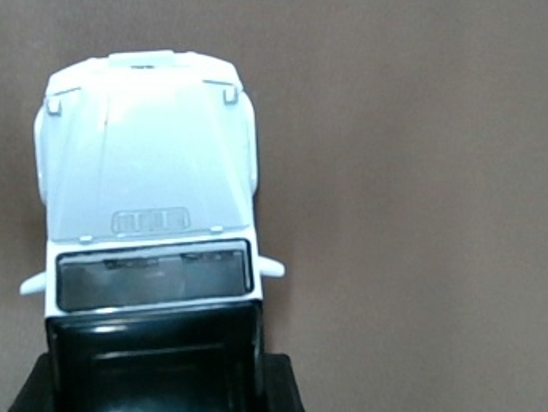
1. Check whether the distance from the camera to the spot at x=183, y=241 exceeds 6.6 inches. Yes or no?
No
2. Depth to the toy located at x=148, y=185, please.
Its depth is about 5.2 inches.
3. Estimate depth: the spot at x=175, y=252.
5.2 inches, roughly.
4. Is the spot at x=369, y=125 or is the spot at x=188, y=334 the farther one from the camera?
Probably the spot at x=369, y=125.
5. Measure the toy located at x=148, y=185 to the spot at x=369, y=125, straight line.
I'd say 2.8 inches.
